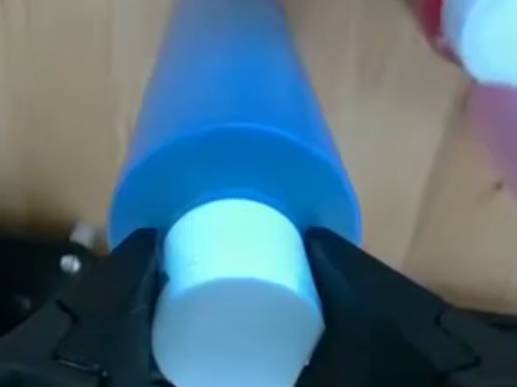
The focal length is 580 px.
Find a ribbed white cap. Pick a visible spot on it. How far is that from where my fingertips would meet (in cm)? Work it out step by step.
Where the fingertips would meet: pixel (228, 254), depth: about 11.0 cm
Ribbed white cap: pixel (237, 320), depth: about 8.7 cm
Forward = object depth - fingertip depth = 8.7 - 11.0 = -2.3 cm
Right of the fingertips: about -0.1 cm
Down from the fingertips: about 0.6 cm
Straight-line distance = sqrt(forward^2 + right^2 + down^2) = sqrt((-2.3)^2 + (-0.1)^2 + 0.6^2) = 2.4 cm
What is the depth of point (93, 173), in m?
0.275
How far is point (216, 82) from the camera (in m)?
0.124
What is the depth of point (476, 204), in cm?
25.0
